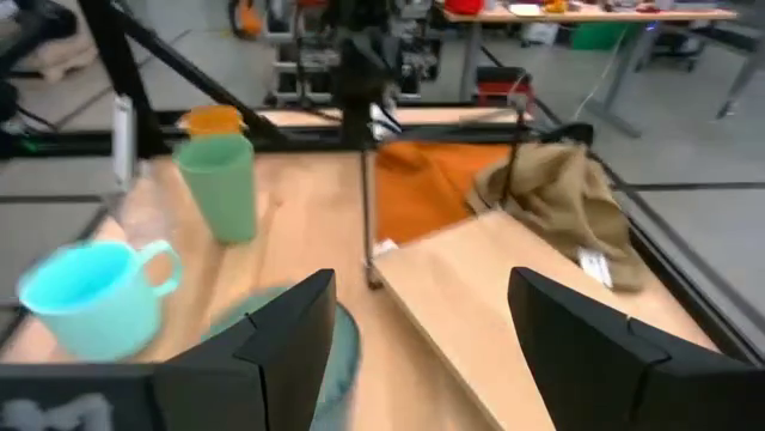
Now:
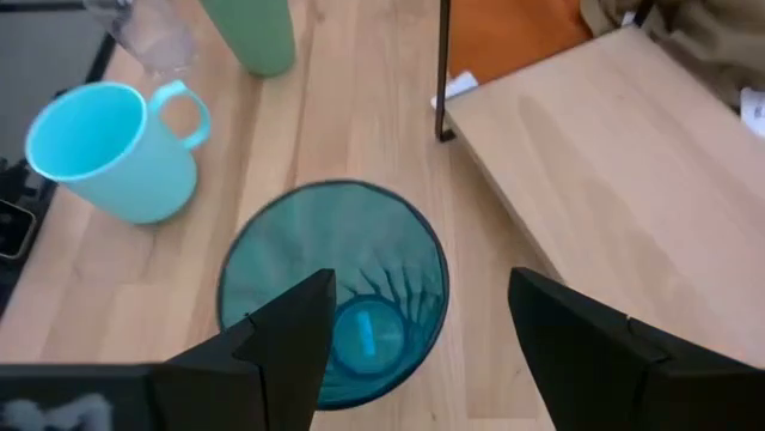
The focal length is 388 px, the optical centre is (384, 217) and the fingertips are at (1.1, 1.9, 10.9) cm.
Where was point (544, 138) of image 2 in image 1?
[446, 282]
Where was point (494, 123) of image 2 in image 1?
[409, 272]
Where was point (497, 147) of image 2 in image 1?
[412, 289]
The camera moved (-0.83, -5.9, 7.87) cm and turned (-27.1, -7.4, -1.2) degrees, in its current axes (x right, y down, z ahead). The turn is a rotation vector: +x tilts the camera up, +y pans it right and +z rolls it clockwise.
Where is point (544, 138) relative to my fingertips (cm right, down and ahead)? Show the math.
Same point in image 1: (446, 282)
Lens distortion: small
With the camera's turn undone = (446, 282) rotated by (27.1, 7.4, 1.2) degrees = (503, 95)
Shift in y = 95 − 138 = -43 px
Pixels from centre = 95 − 217 = -122 px
Depth = (focal length × move down − pixels from centre × move ahead) ÷ shift = (388 × (-5.9) − (-122) × 7.87) ÷ (-43) = (-2289.2 − (-960.14)) ÷ (-43) = -1329.06 ÷ (-43) = 30.9 cm
Right of the camera = (x − centre x) × depth ÷ focal length = (544 − 384) × 30.9 ÷ 388 = 12.7 cm
Down from the camera = (y − centre y) × depth ÷ focal length = (138 − 217) × 30.9 ÷ 388 = -6.3 cm
From the fingertips = (right, down, depth) − fingertips = (12.7, -6.3, 30.9) − (1.1, 1.9, 10.9) = (11.6, -8.2, 20.0) cm
If I closed now, would that point be between the fingertips? no
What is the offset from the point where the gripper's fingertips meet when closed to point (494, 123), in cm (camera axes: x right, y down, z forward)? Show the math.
Same point in image 1: (409, 272)
Lens distortion: small
With the camera's turn undone = (409, 272) rotated by (27.1, 7.4, 1.2) degrees = (464, 83)
Shift in y = 83 − 123 = -40 px
Pixels from centre = 83 − 217 = -134 px
Depth = (focal length × move down − pixels from centre × move ahead) ÷ shift = (388 × (-5.9) − (-134) × 7.87) ÷ (-40) = (-2289.2 − (-1054.58)) ÷ (-40) = -1234.62 ÷ (-40) = 30.9 cm
Right of the camera = (x − centre x) × depth ÷ focal length = (494 − 384) × 30.9 ÷ 388 = 8.8 cm
Down from the camera = (y − centre y) × depth ÷ focal length = (123 − 217) × 30.9 ÷ 388 = -7.5 cm
From the fingertips = (right, down, depth) − fingertips = (8.8, -7.5, 30.9) − (1.1, 1.9, 10.9) = (7.7, -9.4, 20.0) cm
If I closed now, would that point be between the fingertips? no
